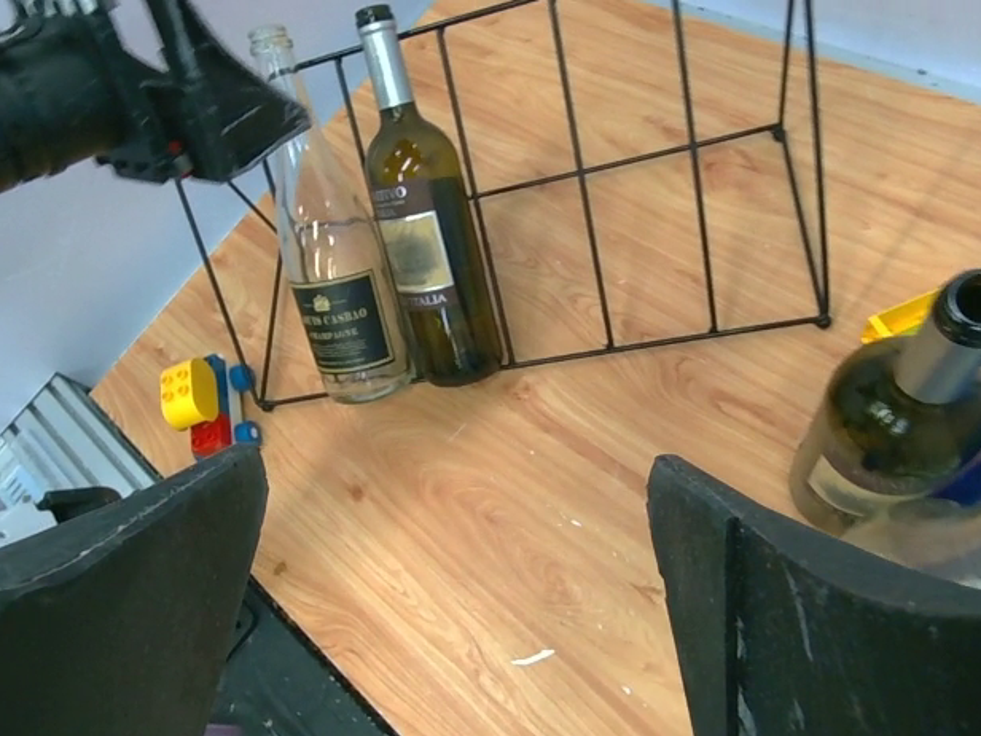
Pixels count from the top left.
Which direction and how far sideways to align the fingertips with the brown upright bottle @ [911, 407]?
Estimate: 20.0 cm to the right.
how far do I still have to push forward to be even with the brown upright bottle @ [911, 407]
Approximately 10.5 cm.
